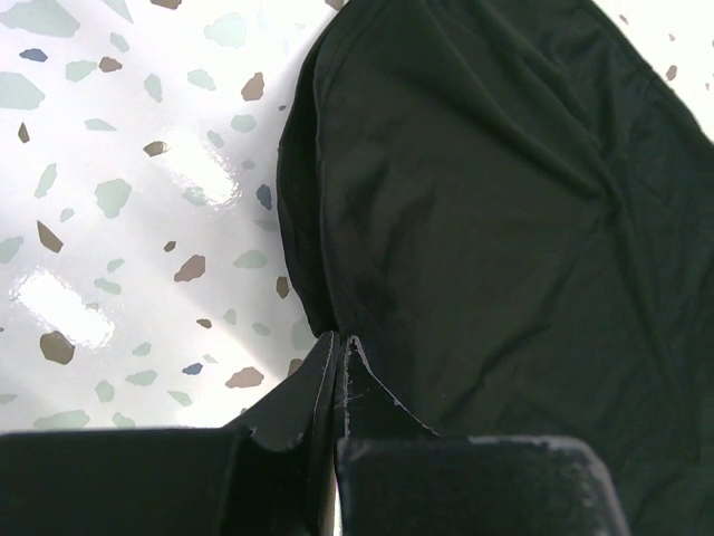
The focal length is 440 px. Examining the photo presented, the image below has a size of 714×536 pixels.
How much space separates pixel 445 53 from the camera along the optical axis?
31.9 cm

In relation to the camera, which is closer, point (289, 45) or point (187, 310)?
point (187, 310)

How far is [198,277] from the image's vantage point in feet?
0.846

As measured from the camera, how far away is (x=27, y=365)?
0.227m

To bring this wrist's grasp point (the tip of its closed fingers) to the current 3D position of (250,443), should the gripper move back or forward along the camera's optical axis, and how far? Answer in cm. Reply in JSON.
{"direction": "back", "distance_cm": 10.8}

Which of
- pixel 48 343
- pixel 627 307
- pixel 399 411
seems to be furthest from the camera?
pixel 627 307

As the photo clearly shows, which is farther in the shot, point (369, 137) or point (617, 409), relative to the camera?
point (617, 409)

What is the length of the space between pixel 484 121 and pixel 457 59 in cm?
4.9

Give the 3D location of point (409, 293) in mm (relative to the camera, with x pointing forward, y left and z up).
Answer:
(308, -32, -15)

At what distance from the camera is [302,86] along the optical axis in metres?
0.278

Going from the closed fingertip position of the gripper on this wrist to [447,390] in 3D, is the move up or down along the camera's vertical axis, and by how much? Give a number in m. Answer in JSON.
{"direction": "down", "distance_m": 0.063}

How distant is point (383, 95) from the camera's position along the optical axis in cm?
30.2

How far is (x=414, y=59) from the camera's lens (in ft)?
1.019

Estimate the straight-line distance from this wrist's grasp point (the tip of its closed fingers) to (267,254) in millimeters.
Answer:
140

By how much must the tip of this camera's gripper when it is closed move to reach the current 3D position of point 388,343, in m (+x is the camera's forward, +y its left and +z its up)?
(0.153, -0.025, -0.025)

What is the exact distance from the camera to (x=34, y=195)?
228 mm

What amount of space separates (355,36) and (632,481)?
44.1 centimetres

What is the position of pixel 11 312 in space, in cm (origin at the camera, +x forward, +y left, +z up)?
(22.4, 18.4, -2.1)

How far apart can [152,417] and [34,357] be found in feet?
0.224

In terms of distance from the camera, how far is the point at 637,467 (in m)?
0.393

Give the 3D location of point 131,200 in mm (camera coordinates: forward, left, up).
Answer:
(245, 132, 40)

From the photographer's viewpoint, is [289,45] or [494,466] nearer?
[494,466]

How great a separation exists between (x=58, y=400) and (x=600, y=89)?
459mm

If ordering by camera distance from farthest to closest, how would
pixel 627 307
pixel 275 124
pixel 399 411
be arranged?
pixel 627 307, pixel 275 124, pixel 399 411

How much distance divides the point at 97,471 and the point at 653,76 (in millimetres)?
507

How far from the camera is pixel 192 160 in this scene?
257 mm

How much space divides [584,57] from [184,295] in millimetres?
373
